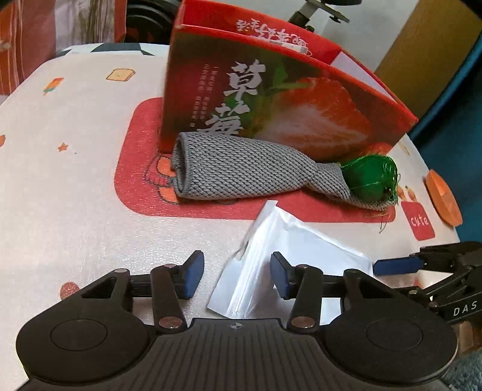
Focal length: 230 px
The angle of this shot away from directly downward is 39°.
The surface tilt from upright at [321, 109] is 1°.
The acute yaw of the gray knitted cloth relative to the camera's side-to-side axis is 8°.
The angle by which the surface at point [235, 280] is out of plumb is 84°.
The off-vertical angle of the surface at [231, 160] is 63°.
